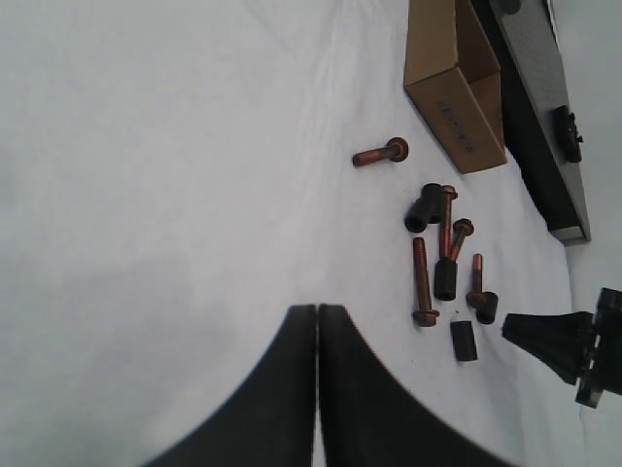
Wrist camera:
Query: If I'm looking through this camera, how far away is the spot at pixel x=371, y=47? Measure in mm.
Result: About 415 millimetres.
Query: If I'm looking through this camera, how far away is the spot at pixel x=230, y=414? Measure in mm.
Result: About 71 millimetres.
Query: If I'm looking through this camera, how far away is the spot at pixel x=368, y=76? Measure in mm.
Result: About 398 millimetres.
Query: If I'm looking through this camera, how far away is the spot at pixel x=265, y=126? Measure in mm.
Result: About 273 millimetres.
